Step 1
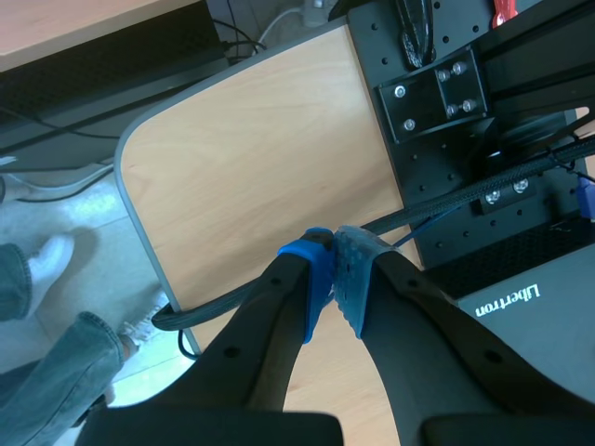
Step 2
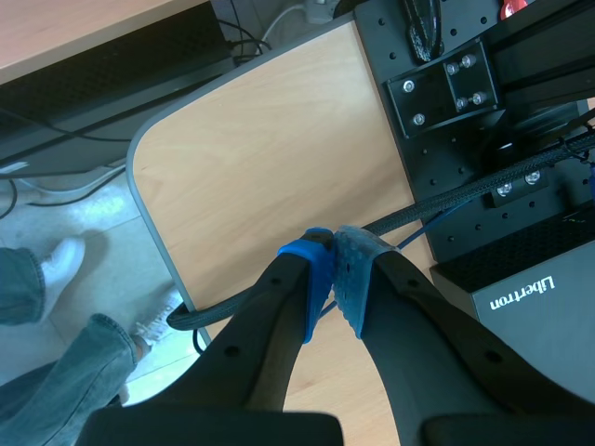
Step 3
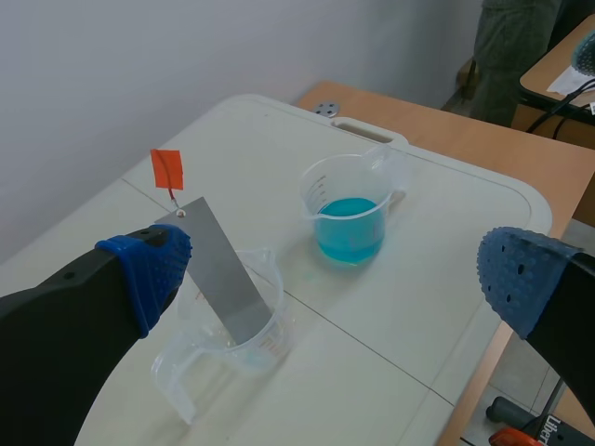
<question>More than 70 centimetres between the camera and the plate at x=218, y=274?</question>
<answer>No.</answer>
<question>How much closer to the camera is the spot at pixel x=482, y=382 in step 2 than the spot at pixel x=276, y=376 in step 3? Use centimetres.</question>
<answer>27.3 centimetres.</answer>
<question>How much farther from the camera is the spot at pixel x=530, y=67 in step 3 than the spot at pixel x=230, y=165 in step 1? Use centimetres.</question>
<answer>61.9 centimetres.</answer>
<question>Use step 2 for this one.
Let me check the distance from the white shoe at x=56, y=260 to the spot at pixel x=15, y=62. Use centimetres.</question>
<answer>About 71.9 centimetres.</answer>
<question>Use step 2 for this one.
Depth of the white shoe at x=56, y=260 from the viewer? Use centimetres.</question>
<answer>About 89.7 centimetres.</answer>
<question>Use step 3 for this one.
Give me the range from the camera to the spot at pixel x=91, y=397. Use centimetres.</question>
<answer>About 7.9 centimetres.</answer>
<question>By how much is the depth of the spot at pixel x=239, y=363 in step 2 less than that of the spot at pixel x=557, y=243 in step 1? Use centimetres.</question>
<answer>25.8 centimetres.</answer>
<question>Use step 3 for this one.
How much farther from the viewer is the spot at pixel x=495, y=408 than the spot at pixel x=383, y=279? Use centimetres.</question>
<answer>About 68.8 centimetres.</answer>
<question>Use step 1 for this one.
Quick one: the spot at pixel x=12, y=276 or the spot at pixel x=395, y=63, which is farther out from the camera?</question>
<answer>The spot at pixel x=12, y=276.</answer>
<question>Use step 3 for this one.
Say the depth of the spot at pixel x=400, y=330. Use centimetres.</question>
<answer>About 34.0 centimetres.</answer>
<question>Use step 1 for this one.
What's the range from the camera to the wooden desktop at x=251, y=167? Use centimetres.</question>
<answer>About 33.3 centimetres.</answer>
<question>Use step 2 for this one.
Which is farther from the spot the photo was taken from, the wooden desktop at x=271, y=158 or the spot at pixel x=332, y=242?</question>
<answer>The wooden desktop at x=271, y=158.</answer>
